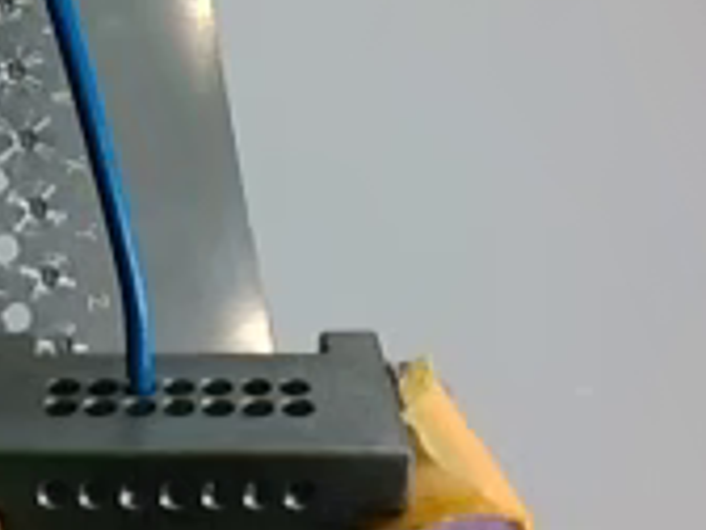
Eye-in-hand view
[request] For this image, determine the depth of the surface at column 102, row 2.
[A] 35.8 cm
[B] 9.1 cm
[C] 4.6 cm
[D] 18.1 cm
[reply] [A] 35.8 cm
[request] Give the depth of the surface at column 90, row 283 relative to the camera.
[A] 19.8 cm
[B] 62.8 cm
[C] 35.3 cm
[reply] [C] 35.3 cm
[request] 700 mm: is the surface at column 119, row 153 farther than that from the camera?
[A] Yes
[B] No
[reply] [B] No
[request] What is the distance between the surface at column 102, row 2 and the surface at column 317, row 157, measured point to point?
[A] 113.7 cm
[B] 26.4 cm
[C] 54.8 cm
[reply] [C] 54.8 cm
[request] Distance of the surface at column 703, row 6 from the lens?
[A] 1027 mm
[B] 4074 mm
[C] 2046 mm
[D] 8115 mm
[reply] [A] 1027 mm
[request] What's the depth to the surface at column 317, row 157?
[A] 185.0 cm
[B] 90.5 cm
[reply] [B] 90.5 cm
